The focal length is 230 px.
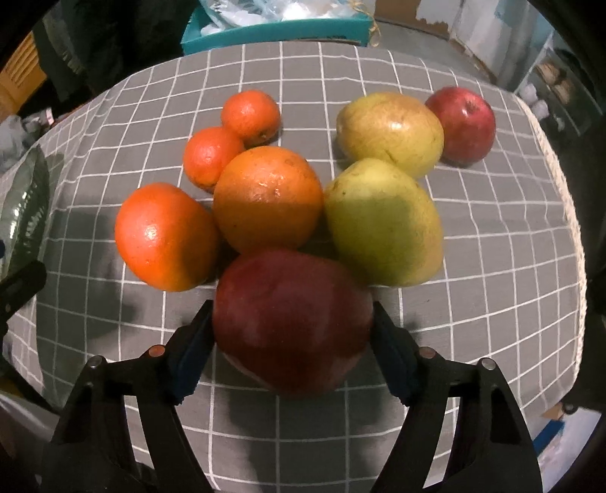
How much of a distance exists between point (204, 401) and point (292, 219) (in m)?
0.124

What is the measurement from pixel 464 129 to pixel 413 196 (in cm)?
10.1

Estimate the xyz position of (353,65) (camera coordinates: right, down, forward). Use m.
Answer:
(0.062, -0.185, 0.181)

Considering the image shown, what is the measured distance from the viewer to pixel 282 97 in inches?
7.30

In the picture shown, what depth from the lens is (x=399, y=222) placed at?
0.317ft

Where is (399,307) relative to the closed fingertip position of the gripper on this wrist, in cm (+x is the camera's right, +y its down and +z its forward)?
(6.8, 0.4, 0.8)

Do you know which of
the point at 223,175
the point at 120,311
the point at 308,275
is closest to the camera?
the point at 308,275

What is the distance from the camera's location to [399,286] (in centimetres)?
11.5

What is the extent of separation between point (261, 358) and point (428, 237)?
0.090 metres

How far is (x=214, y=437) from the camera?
10.2cm

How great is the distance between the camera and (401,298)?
139mm

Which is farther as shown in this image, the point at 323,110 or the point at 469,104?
the point at 323,110

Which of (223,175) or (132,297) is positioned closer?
(223,175)

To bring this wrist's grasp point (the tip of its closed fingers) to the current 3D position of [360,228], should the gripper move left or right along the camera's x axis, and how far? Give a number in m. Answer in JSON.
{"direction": "right", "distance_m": 0.029}

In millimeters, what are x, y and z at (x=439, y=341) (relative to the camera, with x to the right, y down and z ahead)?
(99, 65, 127)

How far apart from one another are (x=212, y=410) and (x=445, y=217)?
0.703ft

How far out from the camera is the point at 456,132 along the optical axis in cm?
12.9

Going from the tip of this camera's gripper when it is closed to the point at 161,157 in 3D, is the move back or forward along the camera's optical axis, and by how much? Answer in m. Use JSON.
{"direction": "forward", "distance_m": 0.043}

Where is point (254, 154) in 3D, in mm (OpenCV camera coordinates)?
(-20, -47, 112)

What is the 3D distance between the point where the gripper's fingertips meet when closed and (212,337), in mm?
50

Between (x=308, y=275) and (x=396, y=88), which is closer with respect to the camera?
(x=308, y=275)

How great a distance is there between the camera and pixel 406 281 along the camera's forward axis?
0.110 meters

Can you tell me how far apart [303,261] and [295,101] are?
165 mm

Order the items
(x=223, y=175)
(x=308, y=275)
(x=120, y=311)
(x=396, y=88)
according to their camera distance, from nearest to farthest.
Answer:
(x=308, y=275), (x=223, y=175), (x=120, y=311), (x=396, y=88)

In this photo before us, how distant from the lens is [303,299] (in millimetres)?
80

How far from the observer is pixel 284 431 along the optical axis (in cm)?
10.6

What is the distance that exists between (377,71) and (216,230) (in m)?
0.221
